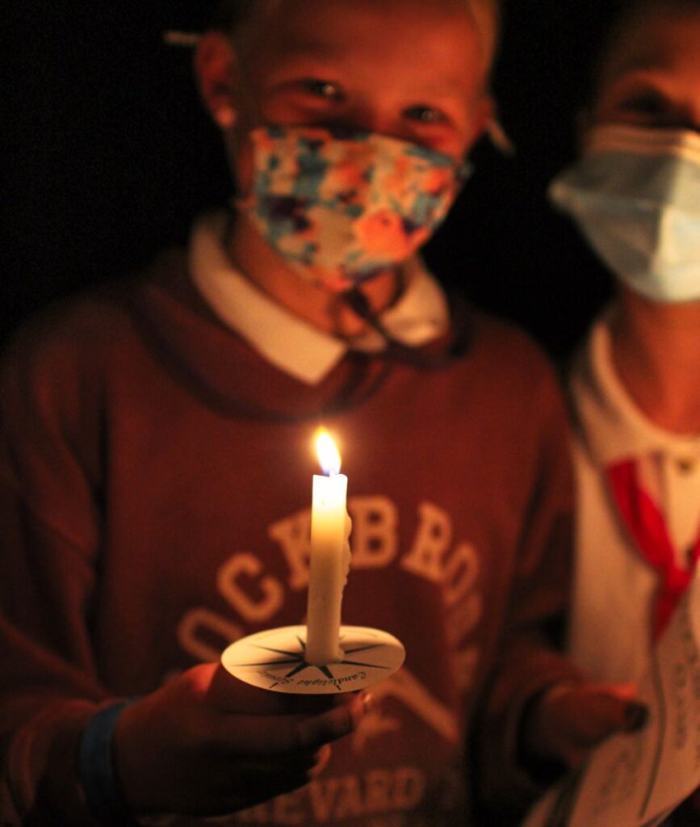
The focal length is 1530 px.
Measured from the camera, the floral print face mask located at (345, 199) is 93.9 centimeters away.
